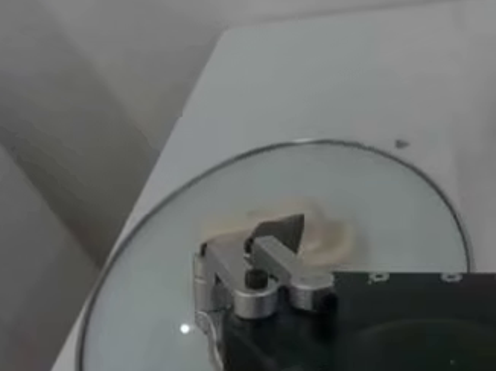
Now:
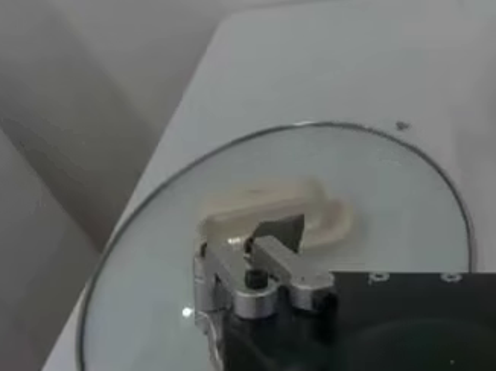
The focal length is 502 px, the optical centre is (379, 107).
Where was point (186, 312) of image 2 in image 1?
[184, 329]
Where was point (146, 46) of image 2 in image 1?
[146, 59]
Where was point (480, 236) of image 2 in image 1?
[477, 256]
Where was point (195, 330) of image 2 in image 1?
[195, 350]
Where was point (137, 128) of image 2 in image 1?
[135, 140]
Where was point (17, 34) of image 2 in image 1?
[17, 46]
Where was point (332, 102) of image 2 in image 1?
[332, 119]
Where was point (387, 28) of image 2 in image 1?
[386, 45]
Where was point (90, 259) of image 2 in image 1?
[86, 272]
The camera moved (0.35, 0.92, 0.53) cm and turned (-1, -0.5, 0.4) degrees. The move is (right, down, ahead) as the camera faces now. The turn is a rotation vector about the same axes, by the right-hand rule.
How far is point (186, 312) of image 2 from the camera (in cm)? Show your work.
Match in image 1: (184, 329)
Lens distortion: small
Without the rotation = (184, 329) rotated by (1, 0.5, -0.4) degrees = (192, 319)
Parallax in y = 319 - 312 = 7 px, too small to triangulate
Depth by eye: about 34.3 cm
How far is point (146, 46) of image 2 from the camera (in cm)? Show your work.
Match in image 1: (146, 59)
Lens distortion: small
Without the rotation = (146, 59) rotated by (1, 0.5, -0.4) degrees = (151, 52)
Parallax in y = 52 - 46 = 6 px, too small to triangulate
Depth by eye: about 73.0 cm
